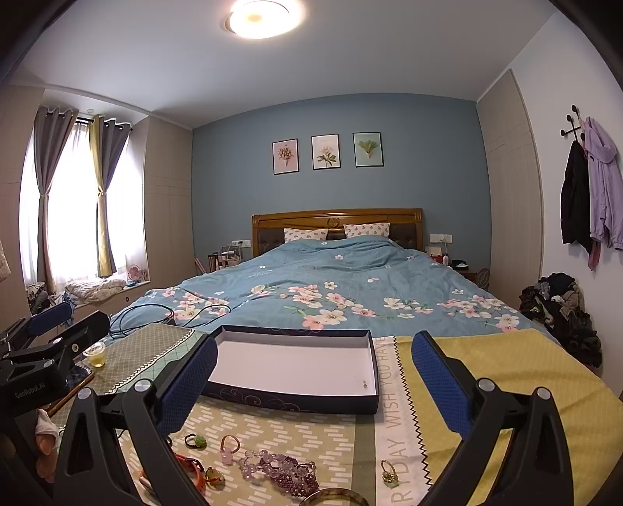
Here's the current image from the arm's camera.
### Would you say the point at 144,274 lies more than 4.7ft from where the camera is? Yes or no?
yes

### How far away from the viewer does the open dark blue box at 295,366 sit in feet? Digits only.
1.2

### What depth does the camera see the point at 181,249 at in feet? Digits only.
8.7

### What's the range from the camera to the point at 391,373 in feet? Digits only.
1.1

### What's the depth of the point at 150,334 in this frame in feet? Digits only.
1.5

### Which has more distance from the camera: the point at 396,254 or the point at 223,167?
point at 223,167

### What's the 3D distance the point at 223,167 to the open dark blue box at 295,366 in feet? Digits only.
9.4

### Camera-to-point at 247,298 range in feet? Digits only.
3.2

